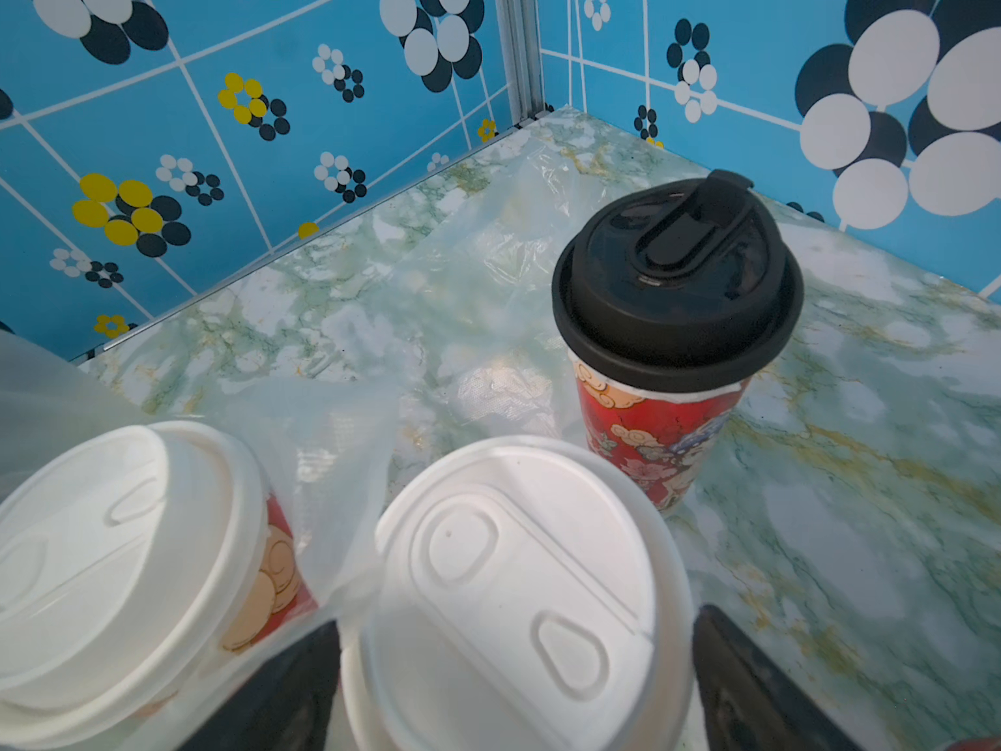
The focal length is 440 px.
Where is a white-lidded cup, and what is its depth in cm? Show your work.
Position in the image: (515, 669)
Edge pixels: (373, 609), (694, 609)
Size in pixels = 694 - 373 = 321 px
True size ≈ 7.4 cm
Distance from the camera = focal length · true size / size in pixels = 440 · 7.4 / 321 = 10.1 cm
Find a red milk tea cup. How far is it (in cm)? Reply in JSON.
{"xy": [676, 278], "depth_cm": 15.0}
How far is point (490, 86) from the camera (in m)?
0.60
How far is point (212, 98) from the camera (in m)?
0.44
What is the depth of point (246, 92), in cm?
45.7
